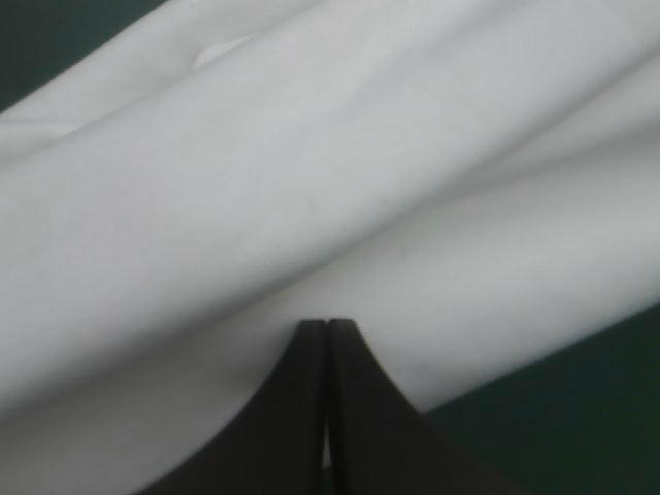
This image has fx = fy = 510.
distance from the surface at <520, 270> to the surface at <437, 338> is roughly 2.7 cm
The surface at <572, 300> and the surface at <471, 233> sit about 3.1 cm from each other.
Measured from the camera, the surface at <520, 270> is 12.8 cm away.
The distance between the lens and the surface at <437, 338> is 12.6 cm.
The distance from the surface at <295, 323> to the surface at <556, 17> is 8.8 cm.
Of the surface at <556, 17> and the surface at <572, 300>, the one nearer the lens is the surface at <556, 17>.
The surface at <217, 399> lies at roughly 12.1 cm from the camera.
